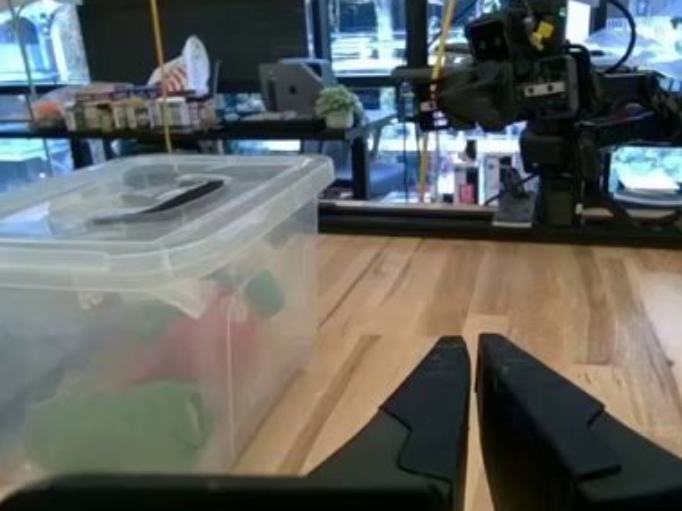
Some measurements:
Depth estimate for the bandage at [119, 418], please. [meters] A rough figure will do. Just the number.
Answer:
0.35
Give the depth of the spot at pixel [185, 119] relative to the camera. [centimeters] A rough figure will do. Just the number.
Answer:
255
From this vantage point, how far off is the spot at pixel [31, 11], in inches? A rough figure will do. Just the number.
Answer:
172
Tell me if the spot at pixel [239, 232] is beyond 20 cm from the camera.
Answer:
Yes
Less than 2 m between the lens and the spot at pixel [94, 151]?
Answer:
No
